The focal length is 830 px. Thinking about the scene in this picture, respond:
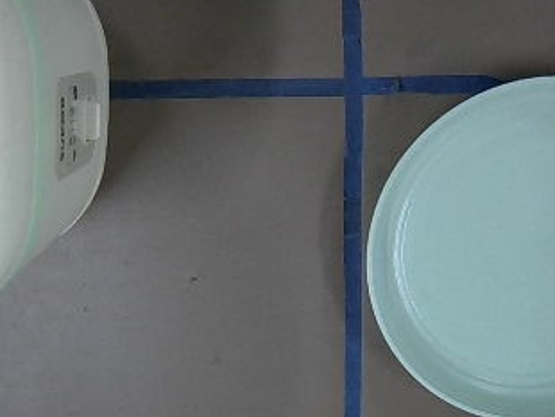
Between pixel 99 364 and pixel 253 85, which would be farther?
pixel 99 364

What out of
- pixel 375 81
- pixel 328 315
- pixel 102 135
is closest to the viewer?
pixel 102 135

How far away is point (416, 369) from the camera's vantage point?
1.550ft

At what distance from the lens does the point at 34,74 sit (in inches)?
12.52

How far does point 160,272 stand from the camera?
0.492 m

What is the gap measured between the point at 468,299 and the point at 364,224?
7.5cm

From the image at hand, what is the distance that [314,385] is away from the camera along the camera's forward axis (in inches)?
19.75

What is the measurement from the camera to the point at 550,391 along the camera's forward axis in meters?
0.482

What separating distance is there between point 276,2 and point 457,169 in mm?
134

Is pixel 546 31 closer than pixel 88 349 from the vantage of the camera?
Yes

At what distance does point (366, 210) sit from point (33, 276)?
199mm

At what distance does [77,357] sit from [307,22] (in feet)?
0.787

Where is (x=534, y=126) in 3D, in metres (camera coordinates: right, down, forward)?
(0.141, -0.045, 0.451)

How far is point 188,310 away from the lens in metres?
0.496

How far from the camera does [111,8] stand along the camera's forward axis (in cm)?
46.3

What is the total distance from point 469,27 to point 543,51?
0.141ft

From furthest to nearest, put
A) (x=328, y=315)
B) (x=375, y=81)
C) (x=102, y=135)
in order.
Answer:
1. (x=328, y=315)
2. (x=375, y=81)
3. (x=102, y=135)

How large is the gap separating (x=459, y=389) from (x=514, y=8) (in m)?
0.220

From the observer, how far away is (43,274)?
0.497 m

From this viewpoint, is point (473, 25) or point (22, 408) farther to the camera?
point (22, 408)

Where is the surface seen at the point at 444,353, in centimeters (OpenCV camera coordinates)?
(9.9, 8.6, 48.1)

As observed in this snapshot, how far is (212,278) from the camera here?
491mm

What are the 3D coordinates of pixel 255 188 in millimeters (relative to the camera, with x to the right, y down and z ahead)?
(-13, -11, 479)
